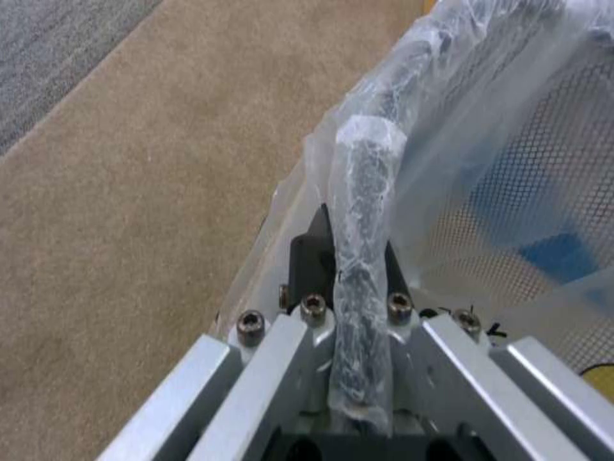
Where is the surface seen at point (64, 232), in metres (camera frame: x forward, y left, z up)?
(0.392, 0.314, 0.000)

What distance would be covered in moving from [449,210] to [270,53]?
1.830 ft

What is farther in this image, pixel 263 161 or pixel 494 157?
pixel 263 161

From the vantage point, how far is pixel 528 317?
22.6cm

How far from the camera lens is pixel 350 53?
75.7 centimetres

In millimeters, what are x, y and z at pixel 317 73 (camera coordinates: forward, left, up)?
(685, -21, 265)

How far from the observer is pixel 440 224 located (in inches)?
8.74

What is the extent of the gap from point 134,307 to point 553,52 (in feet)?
1.407

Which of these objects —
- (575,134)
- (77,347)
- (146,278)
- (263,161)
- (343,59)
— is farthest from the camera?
(343,59)

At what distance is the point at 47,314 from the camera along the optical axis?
35.0cm

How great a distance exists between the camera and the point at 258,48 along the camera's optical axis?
65.8 cm

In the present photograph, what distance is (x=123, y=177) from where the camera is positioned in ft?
1.464

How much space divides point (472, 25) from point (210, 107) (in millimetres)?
507

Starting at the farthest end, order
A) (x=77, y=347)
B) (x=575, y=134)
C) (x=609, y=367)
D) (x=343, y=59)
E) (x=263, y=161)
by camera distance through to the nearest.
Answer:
(x=343, y=59) > (x=263, y=161) > (x=77, y=347) > (x=609, y=367) > (x=575, y=134)

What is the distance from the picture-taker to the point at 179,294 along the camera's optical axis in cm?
40.4

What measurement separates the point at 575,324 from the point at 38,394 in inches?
19.13

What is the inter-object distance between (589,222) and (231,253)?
38.7 cm

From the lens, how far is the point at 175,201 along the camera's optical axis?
0.457 metres

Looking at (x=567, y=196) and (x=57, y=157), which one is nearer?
(x=567, y=196)

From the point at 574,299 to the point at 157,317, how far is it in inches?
16.24

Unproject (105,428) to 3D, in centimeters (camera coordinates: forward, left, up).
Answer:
(32.4, 21.7, -15.7)

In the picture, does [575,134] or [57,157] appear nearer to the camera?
[575,134]

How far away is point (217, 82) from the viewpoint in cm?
58.1
